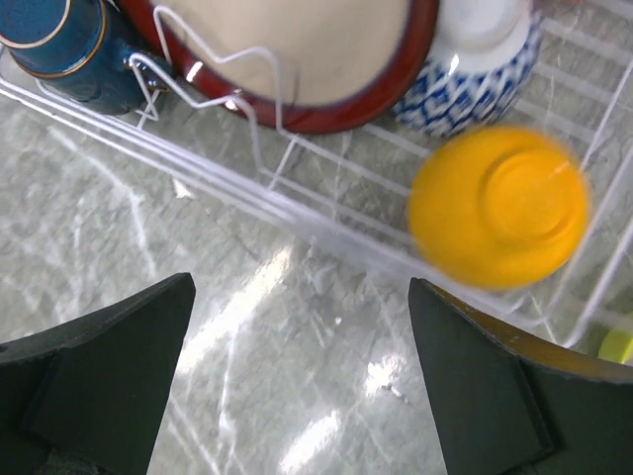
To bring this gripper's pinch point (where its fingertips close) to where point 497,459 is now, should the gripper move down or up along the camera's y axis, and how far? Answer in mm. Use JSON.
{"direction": "down", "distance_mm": 28}

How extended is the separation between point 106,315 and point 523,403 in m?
0.10

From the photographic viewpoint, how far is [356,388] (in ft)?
0.98

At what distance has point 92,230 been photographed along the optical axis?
31.5 centimetres

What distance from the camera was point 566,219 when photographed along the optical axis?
20.7 cm

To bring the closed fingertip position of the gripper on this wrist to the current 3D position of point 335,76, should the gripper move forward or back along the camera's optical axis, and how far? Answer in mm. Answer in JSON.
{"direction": "forward", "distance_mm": 85}

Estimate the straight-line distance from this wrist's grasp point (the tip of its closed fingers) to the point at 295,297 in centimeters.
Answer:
15.5

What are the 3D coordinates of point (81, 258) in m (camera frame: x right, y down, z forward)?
(-0.192, 0.015, 0.315)

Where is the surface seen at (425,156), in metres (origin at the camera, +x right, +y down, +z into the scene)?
(0.085, -0.064, 0.295)

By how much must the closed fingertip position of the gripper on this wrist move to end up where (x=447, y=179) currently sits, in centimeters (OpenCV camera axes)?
(8.4, -5.3, 7.8)

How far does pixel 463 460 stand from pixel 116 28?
0.28 metres

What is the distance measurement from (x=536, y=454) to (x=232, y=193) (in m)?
0.27

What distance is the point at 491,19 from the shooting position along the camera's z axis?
21.9cm

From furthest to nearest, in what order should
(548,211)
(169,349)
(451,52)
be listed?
(451,52)
(548,211)
(169,349)

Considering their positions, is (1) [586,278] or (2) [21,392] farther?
(1) [586,278]

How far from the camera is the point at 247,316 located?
0.999ft

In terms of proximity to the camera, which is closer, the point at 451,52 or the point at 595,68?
the point at 451,52

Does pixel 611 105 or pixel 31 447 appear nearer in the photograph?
pixel 31 447

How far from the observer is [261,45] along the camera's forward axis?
0.23 meters

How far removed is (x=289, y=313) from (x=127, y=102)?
19.3 cm

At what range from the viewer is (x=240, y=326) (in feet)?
1.00

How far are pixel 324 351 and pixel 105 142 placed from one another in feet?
0.80

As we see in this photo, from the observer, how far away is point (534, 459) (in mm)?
69

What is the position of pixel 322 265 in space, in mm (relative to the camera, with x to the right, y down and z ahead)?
(6, 20, 300)

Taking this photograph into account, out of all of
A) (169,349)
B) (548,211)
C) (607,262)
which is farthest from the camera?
(607,262)

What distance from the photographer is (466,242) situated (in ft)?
0.73

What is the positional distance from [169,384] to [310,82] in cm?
18.7
